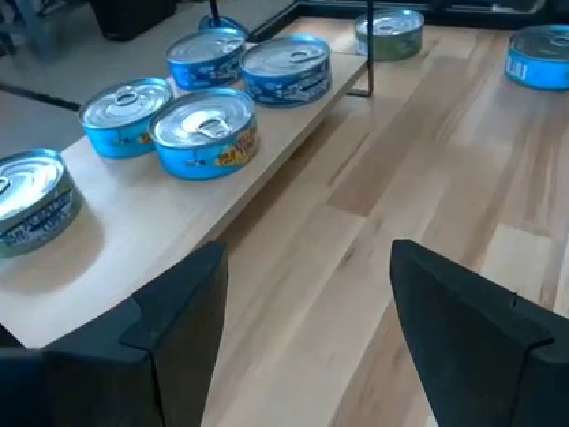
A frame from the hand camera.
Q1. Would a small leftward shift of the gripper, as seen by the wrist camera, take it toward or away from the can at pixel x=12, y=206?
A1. Toward

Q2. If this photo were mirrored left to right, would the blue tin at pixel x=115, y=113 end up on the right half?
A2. Yes

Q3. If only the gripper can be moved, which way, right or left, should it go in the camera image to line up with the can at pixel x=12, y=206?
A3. Left

